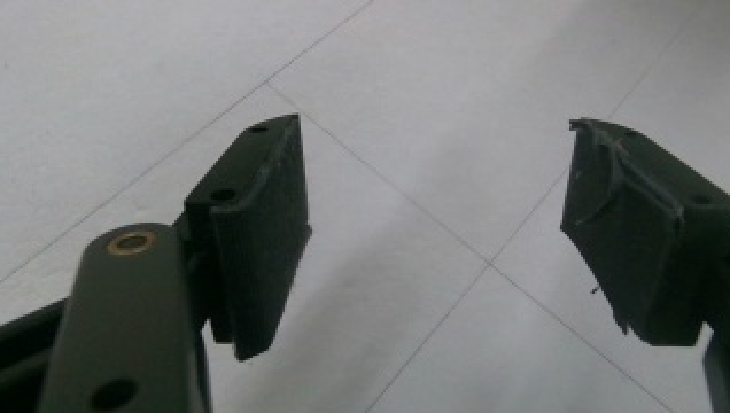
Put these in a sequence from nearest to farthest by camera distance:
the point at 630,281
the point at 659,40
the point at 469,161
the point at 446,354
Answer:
1. the point at 630,281
2. the point at 446,354
3. the point at 469,161
4. the point at 659,40

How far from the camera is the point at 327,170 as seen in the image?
0.151 m

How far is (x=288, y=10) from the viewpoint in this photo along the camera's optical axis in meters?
0.179

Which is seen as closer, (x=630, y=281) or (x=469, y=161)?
(x=630, y=281)

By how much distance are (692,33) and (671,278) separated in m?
0.148

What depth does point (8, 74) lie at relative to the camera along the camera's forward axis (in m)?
0.166

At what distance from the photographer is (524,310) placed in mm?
132

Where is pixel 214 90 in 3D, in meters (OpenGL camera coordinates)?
(-0.048, 0.037, -0.164)

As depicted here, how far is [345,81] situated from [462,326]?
0.087 m

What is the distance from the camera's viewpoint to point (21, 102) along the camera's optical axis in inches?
6.37

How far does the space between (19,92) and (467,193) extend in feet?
0.469

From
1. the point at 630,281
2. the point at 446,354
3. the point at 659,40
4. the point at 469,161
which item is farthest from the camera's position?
the point at 659,40

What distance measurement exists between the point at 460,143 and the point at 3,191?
0.437 feet

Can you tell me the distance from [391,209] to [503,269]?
3.6 cm

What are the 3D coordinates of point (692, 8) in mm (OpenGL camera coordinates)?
(126, 77, -181)

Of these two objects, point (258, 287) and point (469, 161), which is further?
point (469, 161)

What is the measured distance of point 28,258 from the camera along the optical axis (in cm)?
14.0

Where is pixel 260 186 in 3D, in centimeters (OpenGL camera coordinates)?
(-1.7, 0.3, -8.5)

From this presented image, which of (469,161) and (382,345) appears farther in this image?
(469,161)

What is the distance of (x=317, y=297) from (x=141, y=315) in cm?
7.2

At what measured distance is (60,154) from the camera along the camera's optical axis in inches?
6.06

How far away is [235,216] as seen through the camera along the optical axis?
7.9 cm

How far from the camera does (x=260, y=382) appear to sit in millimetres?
125
